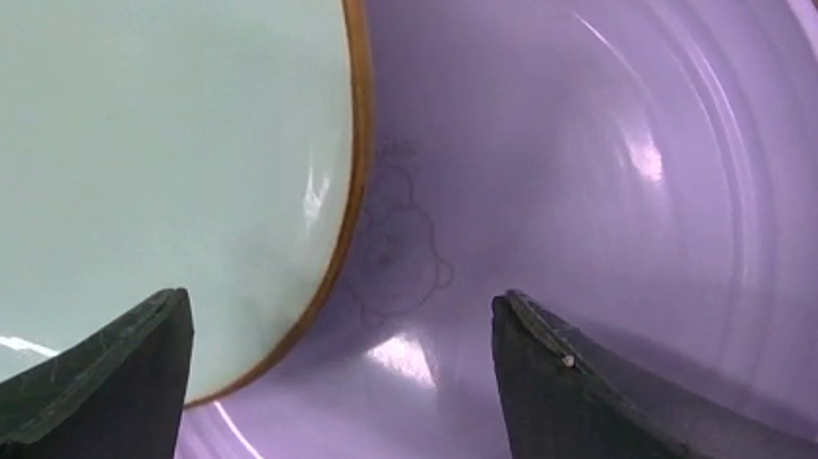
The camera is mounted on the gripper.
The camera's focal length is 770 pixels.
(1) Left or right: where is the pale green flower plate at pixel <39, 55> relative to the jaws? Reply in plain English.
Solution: Going by the photo, left.
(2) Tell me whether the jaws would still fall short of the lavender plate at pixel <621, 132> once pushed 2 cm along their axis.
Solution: yes
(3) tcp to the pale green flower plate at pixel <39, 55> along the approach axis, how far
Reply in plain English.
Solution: 5.1 cm forward.
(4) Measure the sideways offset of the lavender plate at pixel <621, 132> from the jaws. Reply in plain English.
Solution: 6.2 cm right, roughly.
